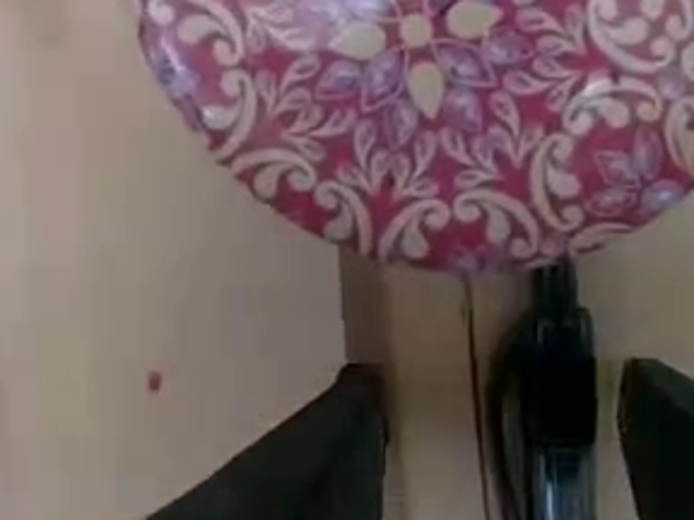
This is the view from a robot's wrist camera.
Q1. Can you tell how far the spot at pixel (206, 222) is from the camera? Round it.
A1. ~0.10 meters

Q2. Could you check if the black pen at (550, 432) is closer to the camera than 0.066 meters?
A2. No

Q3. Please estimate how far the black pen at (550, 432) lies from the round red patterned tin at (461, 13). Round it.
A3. ~0.06 meters

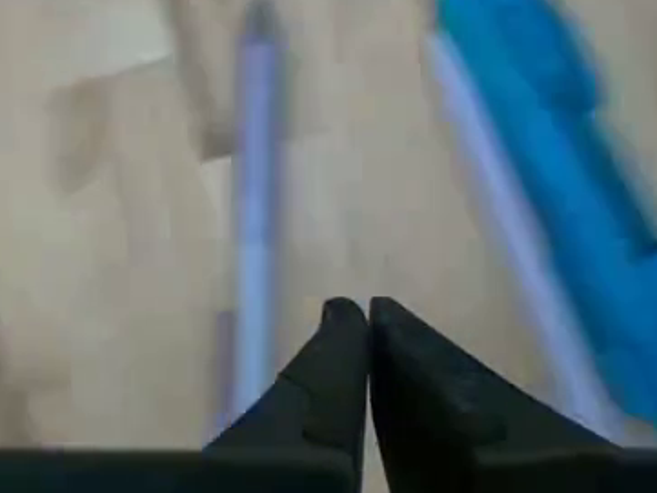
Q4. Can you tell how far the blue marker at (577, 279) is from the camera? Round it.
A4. ~0.15 meters

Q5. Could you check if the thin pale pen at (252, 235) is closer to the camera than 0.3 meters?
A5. Yes

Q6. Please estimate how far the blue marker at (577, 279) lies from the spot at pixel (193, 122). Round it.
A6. ~0.11 meters

